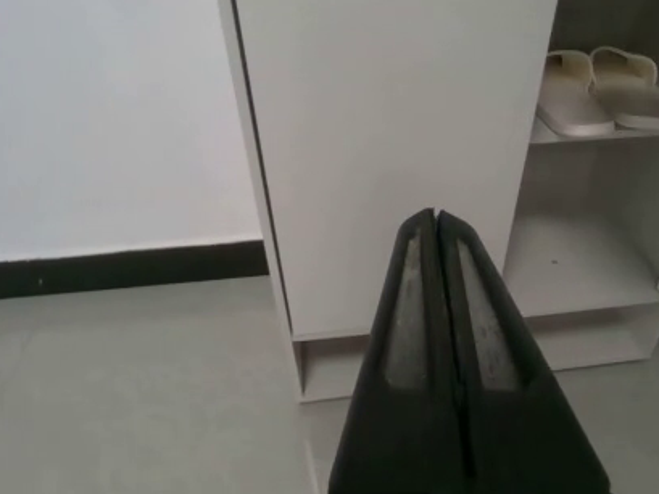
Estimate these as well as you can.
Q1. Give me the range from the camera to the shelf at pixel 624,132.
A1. about 561 mm

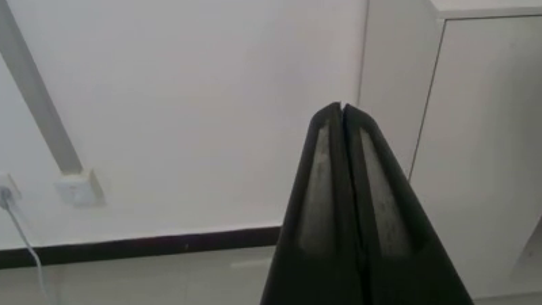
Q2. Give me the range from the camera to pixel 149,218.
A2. about 1058 mm

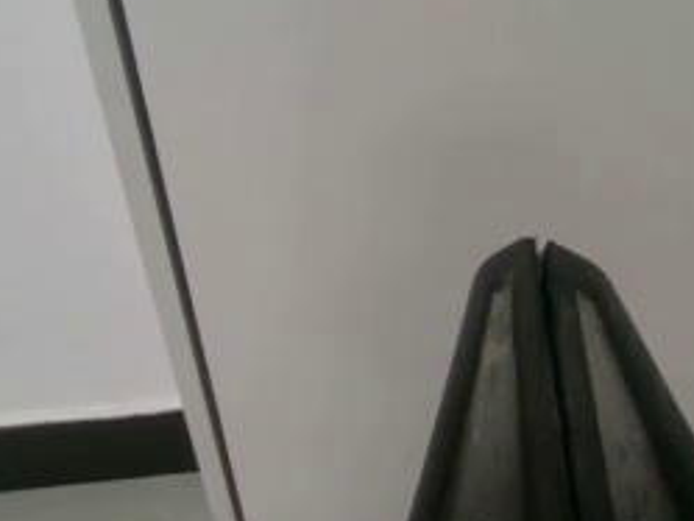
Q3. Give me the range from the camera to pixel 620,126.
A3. about 322 mm

